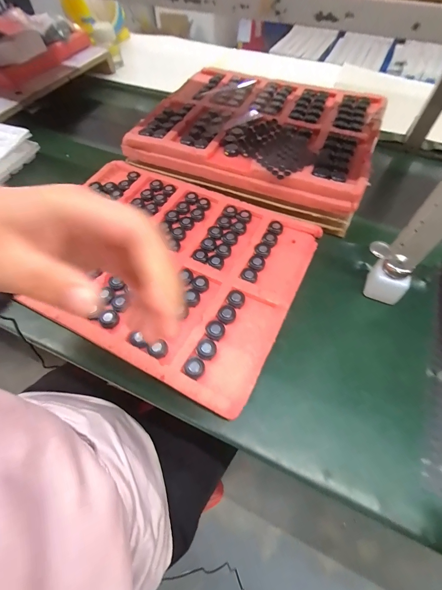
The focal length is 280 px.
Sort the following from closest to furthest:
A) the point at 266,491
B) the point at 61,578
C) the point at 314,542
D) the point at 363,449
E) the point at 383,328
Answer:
the point at 61,578, the point at 363,449, the point at 383,328, the point at 314,542, the point at 266,491

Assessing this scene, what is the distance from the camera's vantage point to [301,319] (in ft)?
1.482

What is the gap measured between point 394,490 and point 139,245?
0.417 m

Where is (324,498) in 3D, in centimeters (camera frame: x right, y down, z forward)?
(34.2, 67.2, 92.2)

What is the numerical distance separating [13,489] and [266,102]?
790mm

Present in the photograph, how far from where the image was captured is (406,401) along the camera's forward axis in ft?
1.282

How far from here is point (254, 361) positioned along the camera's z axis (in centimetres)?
41.0

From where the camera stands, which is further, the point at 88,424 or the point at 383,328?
the point at 383,328

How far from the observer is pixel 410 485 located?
1.119 feet

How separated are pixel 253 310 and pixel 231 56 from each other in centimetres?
113.6

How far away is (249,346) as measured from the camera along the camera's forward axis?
1.379 feet

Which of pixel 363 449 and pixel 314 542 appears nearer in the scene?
pixel 363 449

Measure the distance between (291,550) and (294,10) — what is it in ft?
4.120

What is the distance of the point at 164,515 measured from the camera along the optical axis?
41.5 cm

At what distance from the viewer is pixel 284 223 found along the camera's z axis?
1.801ft

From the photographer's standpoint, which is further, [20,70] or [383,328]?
[20,70]

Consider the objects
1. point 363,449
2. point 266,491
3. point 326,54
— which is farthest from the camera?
point 326,54

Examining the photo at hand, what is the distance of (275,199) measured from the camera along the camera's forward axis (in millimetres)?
550

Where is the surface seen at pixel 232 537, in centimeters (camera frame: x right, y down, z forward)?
(3.6, 77.2, 88.8)

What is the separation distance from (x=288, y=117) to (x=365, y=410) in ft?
1.932

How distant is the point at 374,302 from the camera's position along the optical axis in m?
0.474

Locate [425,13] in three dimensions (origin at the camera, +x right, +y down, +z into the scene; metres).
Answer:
(0.200, -0.275, 0.273)

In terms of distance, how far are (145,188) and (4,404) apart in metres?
0.498
